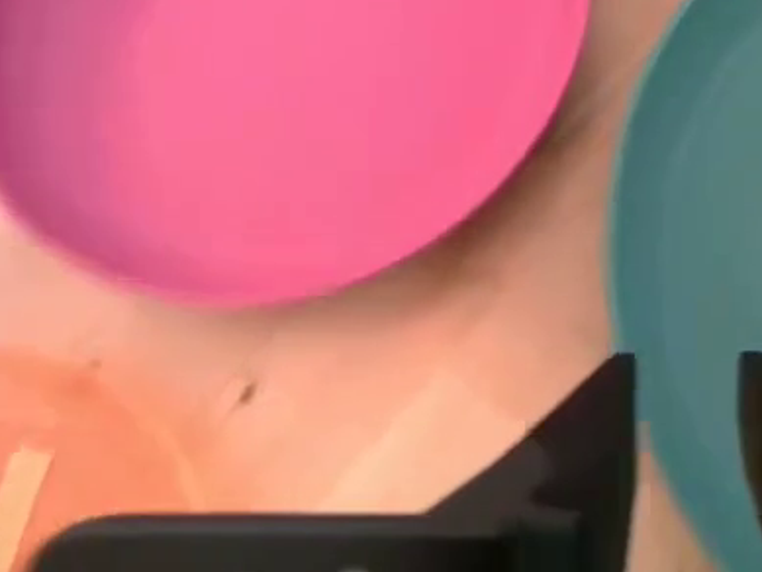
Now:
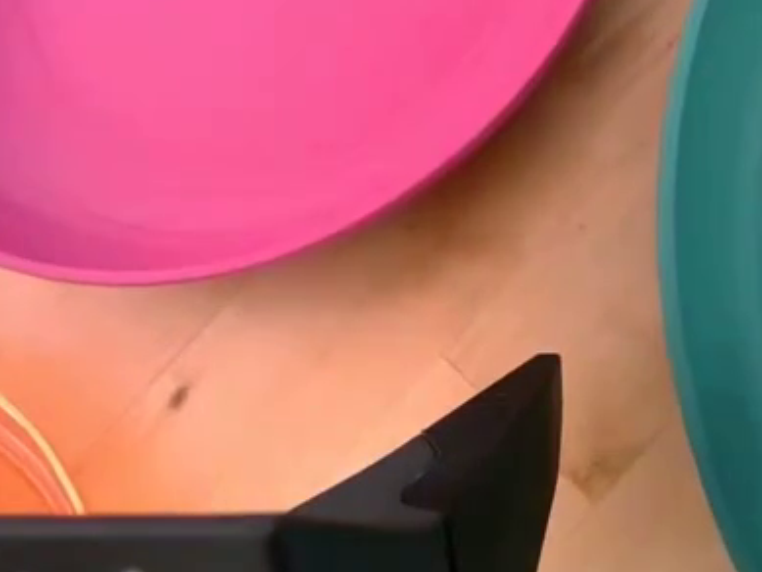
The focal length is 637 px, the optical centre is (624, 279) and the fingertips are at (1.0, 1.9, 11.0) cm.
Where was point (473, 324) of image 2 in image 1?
[468, 339]
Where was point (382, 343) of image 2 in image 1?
[403, 352]
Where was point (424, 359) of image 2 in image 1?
[434, 364]
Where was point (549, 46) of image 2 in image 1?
[530, 138]
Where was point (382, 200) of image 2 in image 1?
[413, 245]
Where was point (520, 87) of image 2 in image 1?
[514, 162]
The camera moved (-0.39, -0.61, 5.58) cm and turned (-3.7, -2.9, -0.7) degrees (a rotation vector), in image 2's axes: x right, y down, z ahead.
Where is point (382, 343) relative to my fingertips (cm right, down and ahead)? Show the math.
In image 1: (403, 352)
Lens distortion: small
Corrected for the turn = (403, 352) rotated by (3.7, 2.9, 0.7) degrees = (439, 307)
Disparity in x = 439 - 382 = 57 px
Pixels from centre = 439 - 624 = -185 px
Depth = (focal length · move right - pixels from centre · move ahead) / disparity = (637 · (-0.39) - (-185) · 5.58) / 57 = (-248.43 - (-1032.3)) / 57 = 783.87 / 57 = 13.8 cm
Right of the camera = (x - centre x) · depth / focal length = (382 - 624) · 13.8 / 637 = -5.2 cm
Down from the camera = (y - centre y) · depth / focal length = (343 - 279) · 13.8 / 637 = 1.4 cm
From the fingertips = (right, down, depth) - fingertips = (-5.2, 1.4, 13.8) - (1.0, 1.9, 11.0) = (-6.2, -0.5, 2.8) cm
Would the fingertips close on that exact spot? no
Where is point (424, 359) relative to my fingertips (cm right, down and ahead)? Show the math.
In image 1: (434, 364)
Lens distortion: small
Corrected for the turn = (434, 364) rotated by (3.7, 2.9, 0.7) degrees = (469, 319)
Disparity in x = 469 - 424 = 45 px
Pixels from centre = 469 - 624 = -155 px
Depth = (focal length · move right - pixels from centre · move ahead) / disparity = (637 · (-0.39) - (-155) · 5.58) / 45 = (-248.43 - (-864.9)) / 45 = 616.47 / 45 = 13.7 cm
Right of the camera = (x - centre x) · depth / focal length = (424 - 624) · 13.7 / 637 = -4.3 cm
Down from the camera = (y - centre y) · depth / focal length = (359 - 279) · 13.7 / 637 = 1.7 cm
From the fingertips = (right, down, depth) - fingertips = (-4.3, 1.7, 13.7) - (1.0, 1.9, 11.0) = (-5.3, -0.2, 2.7) cm
Would the fingertips close on that exact spot? no
